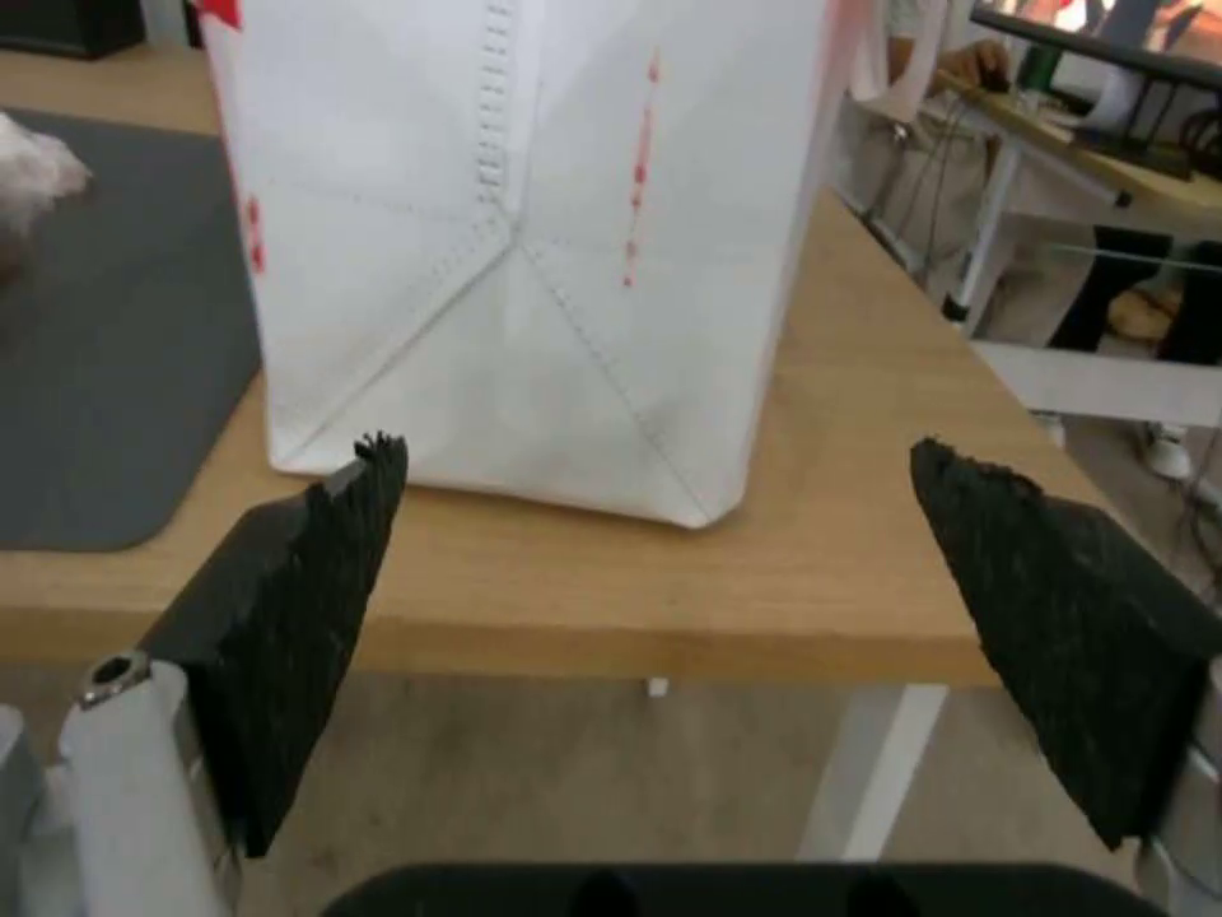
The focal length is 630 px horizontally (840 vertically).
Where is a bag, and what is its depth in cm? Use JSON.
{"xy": [523, 212], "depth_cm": 21.8}
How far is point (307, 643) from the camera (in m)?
0.091
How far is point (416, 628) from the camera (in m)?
0.234
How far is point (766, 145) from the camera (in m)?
0.212
